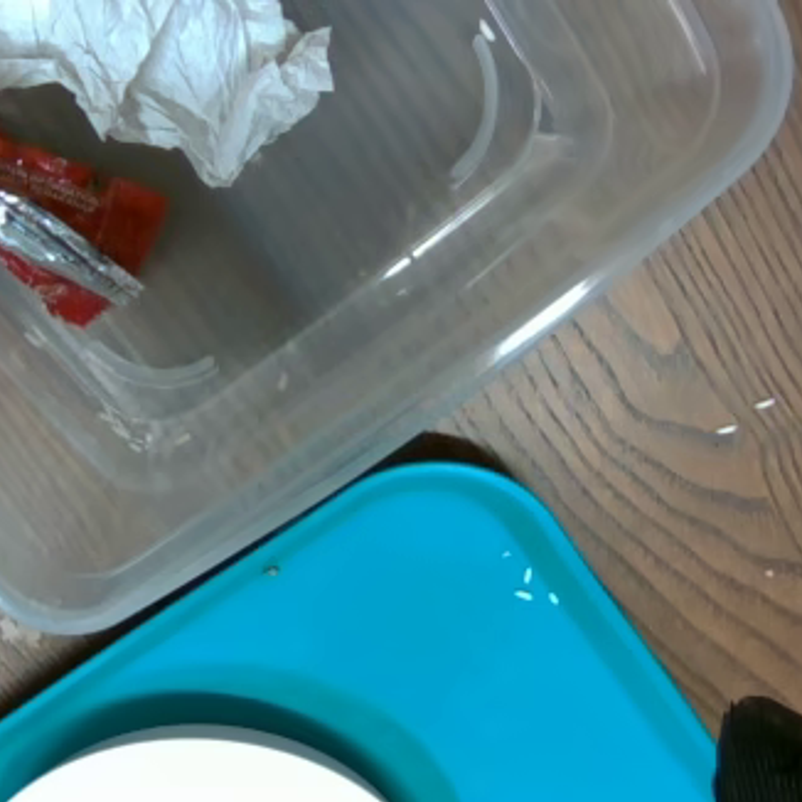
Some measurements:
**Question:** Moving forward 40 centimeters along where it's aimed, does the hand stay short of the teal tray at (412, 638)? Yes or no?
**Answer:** No

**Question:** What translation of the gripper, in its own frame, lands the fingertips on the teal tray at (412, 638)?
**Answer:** Right 2.6 centimeters, then down 11.7 centimeters, then forward 15.7 centimeters

